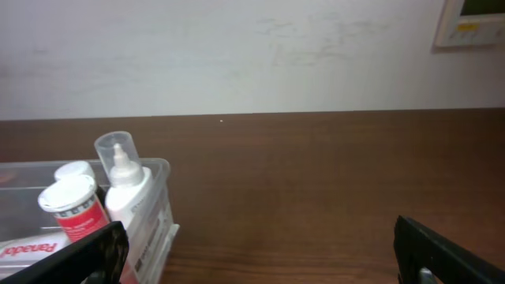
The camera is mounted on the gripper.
Q1. The container located at (27,177) vs. the white bottle located at (130,177) — which is nearer the gripper? Tell me briefly.
A1. the white bottle

